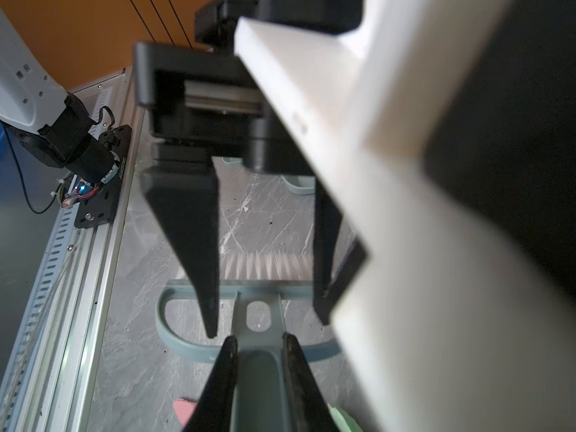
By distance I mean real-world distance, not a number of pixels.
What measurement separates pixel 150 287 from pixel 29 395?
183 millimetres

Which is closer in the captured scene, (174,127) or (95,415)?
(174,127)

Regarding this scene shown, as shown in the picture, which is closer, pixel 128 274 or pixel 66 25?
pixel 128 274

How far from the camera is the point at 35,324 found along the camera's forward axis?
303 mm

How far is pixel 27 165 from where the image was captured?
45.7cm

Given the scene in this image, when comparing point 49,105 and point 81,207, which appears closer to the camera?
point 49,105

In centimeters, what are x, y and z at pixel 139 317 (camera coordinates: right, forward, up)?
(-18.6, 28.6, -11.8)

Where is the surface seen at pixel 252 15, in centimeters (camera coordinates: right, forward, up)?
(-1.1, 7.0, 5.6)

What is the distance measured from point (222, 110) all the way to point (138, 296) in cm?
31.3

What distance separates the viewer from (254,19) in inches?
2.73

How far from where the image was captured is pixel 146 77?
0.061 metres

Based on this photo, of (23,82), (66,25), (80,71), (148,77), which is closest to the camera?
(148,77)

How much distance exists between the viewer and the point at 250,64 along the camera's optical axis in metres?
0.062

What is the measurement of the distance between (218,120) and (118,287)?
1.095ft

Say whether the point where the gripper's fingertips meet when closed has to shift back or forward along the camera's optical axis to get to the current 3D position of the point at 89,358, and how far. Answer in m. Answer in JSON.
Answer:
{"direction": "forward", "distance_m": 0.179}

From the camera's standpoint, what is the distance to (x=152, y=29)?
49.8cm

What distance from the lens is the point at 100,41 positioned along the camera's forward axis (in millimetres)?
498

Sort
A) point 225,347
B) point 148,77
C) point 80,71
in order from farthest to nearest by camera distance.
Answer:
point 80,71 → point 225,347 → point 148,77

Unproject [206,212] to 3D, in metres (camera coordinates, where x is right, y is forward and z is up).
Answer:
(-0.029, 0.082, 0.001)

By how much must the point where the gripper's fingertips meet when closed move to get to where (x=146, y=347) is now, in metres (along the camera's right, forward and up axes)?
(-0.154, 0.175, -0.096)

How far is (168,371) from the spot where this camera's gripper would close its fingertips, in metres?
0.229

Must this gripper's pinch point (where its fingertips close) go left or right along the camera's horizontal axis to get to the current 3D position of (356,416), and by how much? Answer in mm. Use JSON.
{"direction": "right", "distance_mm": 69}

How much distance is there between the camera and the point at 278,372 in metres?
0.076

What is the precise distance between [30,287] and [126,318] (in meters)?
0.194

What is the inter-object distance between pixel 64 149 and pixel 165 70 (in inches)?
14.62

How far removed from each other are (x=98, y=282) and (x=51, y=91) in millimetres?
238

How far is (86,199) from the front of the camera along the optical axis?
0.376m
